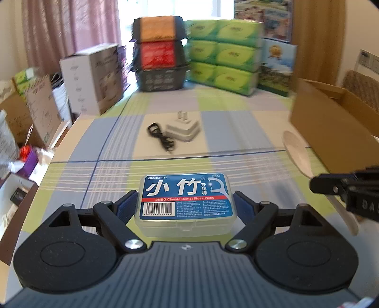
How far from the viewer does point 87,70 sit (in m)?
0.37

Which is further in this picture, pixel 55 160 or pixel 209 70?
pixel 209 70

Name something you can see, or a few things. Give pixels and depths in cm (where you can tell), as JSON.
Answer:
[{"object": "floss pick box", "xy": [186, 201], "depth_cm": 13.8}, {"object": "white plug adapter", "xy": [183, 128], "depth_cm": 35.3}, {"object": "coiled black cable", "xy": [160, 137]}, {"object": "checked tablecloth", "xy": [213, 113], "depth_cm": 45.3}]

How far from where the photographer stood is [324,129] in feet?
0.94

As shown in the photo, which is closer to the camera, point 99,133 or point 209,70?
point 99,133

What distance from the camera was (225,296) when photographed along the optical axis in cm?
3.6

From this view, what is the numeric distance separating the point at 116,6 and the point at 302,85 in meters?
1.39

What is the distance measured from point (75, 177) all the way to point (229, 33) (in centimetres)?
56.9

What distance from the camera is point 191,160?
1.057ft

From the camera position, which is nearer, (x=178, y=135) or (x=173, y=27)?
(x=178, y=135)

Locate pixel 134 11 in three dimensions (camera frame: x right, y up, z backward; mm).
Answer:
(-444, 1214, -1138)

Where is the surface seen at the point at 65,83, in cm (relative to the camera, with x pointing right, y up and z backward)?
(-35.8, 20.0, -41.0)

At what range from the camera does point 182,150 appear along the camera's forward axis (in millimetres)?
343

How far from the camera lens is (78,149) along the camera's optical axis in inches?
13.56

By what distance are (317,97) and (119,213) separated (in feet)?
1.35

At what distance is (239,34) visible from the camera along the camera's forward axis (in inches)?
17.32

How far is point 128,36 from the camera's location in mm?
1188

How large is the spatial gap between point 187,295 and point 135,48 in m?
0.60
